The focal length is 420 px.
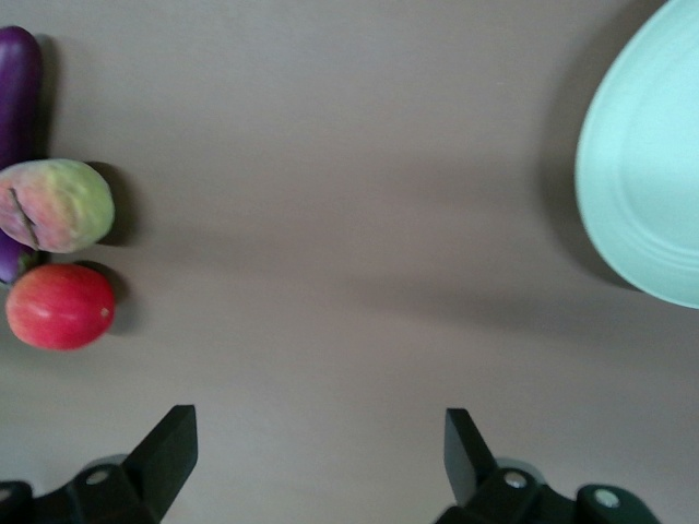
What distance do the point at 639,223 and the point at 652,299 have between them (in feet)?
0.23

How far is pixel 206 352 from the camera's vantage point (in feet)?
1.37

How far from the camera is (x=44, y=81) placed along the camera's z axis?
0.34m

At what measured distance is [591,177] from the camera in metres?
0.28

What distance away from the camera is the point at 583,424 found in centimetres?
37.9

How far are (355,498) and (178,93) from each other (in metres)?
0.44

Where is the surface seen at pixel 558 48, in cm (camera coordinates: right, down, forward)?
(13.4, -14.0, 27.2)

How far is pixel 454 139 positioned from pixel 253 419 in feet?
1.11

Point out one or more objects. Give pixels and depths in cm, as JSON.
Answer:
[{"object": "green plate", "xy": [644, 186], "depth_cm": 29.0}]

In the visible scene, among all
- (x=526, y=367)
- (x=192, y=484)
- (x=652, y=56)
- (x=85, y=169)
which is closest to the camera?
(x=652, y=56)

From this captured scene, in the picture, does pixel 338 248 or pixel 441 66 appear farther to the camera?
pixel 338 248

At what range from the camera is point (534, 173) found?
0.30 metres

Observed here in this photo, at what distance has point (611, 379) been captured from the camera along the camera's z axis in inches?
14.08

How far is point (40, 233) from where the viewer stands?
31.5 cm

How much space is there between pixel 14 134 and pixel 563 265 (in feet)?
1.45

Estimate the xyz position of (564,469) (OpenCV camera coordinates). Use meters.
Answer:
(0.203, 0.198, 0.402)

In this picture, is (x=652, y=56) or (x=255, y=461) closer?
(x=652, y=56)

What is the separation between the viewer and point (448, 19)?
0.906 feet
